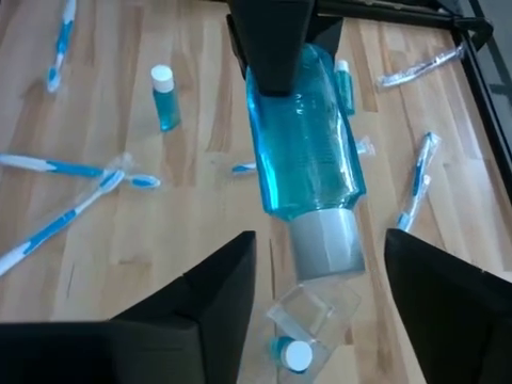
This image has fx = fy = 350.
**Question:** To get the toothbrush near <110, 181> out of the picture by the longest sideways route, do I slide it left or right?
1: left
2: right
**Answer:** 2

**Question:** In the camera image, if the gripper moves a little to the left, is it moving away from or toward the toothbrush near <110, 181>?
1: toward
2: away from
**Answer:** 1

**Question:** Hit the white cap near <162, 74> from its right side, as seen in the image: would it move toward the picture's middle?
1: no
2: yes
**Answer:** 1

